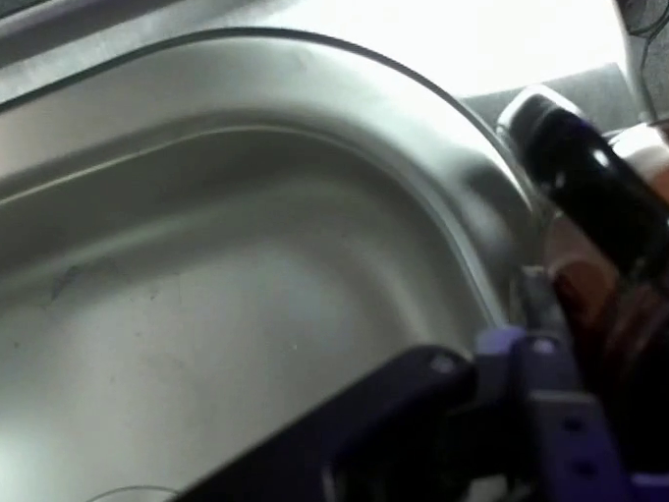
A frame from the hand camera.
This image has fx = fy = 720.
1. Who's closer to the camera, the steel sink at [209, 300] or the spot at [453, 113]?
spot at [453, 113]
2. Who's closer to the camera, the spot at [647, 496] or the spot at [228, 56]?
spot at [647, 496]
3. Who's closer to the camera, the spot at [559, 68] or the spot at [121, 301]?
spot at [559, 68]
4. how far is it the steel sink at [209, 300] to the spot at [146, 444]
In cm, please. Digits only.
8.6
